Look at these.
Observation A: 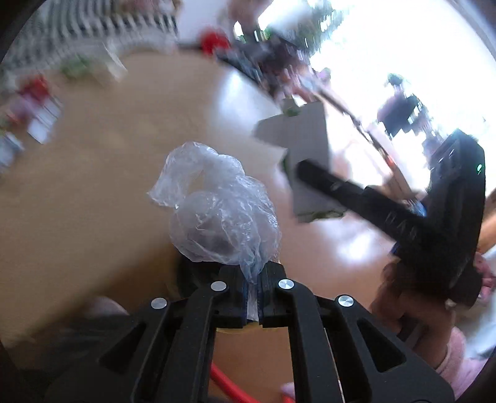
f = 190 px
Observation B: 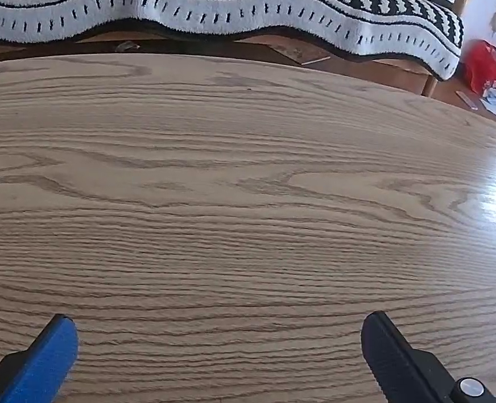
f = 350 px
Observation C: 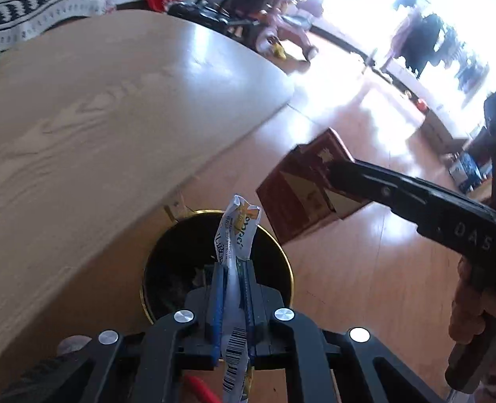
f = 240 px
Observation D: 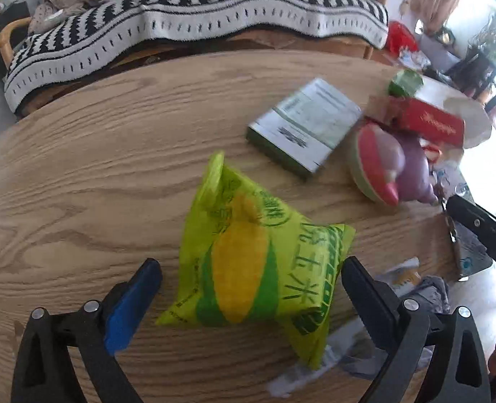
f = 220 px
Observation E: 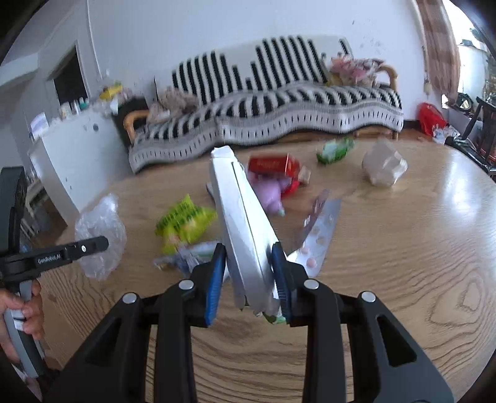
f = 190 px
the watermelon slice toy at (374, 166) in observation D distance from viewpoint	122 millimetres
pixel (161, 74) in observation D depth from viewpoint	209 millimetres
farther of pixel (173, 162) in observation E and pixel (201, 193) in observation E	Pixel (173, 162) in observation E
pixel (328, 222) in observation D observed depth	137 millimetres
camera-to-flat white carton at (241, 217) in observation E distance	124 millimetres
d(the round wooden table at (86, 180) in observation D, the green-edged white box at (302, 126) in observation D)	176 millimetres
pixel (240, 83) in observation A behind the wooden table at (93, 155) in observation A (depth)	262 millimetres
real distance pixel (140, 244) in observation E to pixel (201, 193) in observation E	144 millimetres
